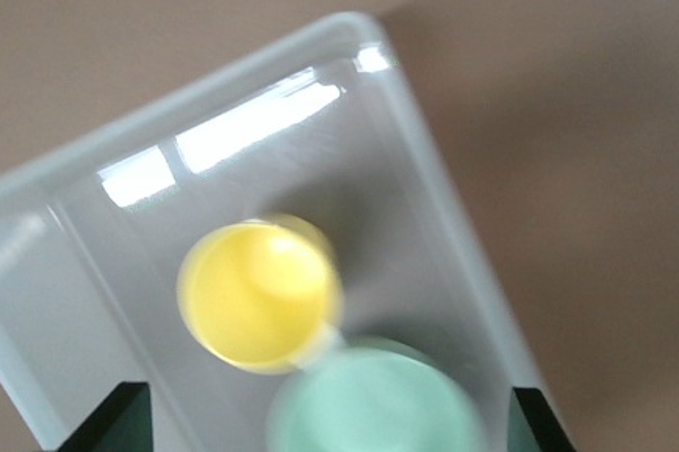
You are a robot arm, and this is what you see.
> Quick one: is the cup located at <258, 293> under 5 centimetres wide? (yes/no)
no
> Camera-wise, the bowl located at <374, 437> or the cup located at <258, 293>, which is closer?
the cup
